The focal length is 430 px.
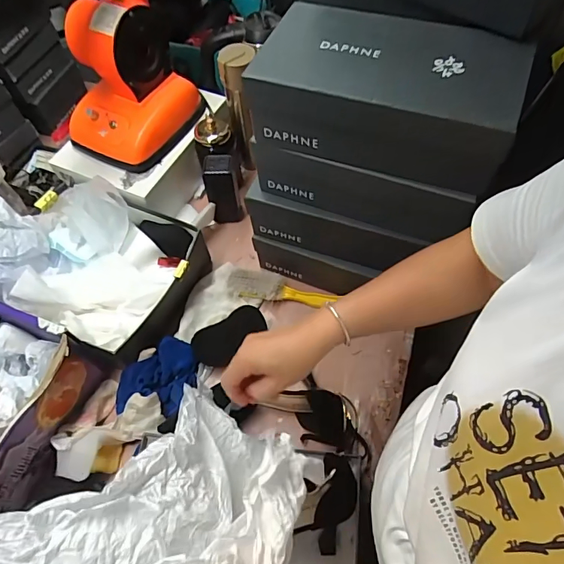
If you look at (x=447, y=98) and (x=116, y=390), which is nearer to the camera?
(x=447, y=98)

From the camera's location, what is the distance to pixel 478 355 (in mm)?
293

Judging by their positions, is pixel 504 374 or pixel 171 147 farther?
pixel 171 147

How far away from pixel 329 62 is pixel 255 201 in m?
0.23

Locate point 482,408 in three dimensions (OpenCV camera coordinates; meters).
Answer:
(0.129, 0.082, 0.272)

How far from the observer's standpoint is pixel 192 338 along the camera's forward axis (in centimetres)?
72.1

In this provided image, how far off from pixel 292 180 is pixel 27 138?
650 mm

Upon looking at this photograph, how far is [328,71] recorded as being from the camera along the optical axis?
49.4 cm

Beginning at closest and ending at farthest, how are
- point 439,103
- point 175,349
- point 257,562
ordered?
point 257,562, point 439,103, point 175,349

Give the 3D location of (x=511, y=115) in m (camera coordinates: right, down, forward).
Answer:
(0.227, -0.164, 0.431)

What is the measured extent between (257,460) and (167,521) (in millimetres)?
161

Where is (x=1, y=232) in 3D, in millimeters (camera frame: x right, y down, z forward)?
(-457, -79, 724)

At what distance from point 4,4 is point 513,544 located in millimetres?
1085

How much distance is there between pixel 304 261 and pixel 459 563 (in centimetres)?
50.6

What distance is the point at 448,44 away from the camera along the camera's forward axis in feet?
1.61

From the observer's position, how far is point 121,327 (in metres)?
0.69

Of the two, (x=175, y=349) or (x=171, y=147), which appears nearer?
(x=175, y=349)

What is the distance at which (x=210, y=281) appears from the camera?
79.7 centimetres

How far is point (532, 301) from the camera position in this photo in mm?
268

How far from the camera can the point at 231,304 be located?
777mm

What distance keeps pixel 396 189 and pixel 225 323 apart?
1.145 feet

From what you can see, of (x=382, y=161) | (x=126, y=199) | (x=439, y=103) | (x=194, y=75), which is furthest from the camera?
(x=194, y=75)

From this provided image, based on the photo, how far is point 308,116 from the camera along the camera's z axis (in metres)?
0.51
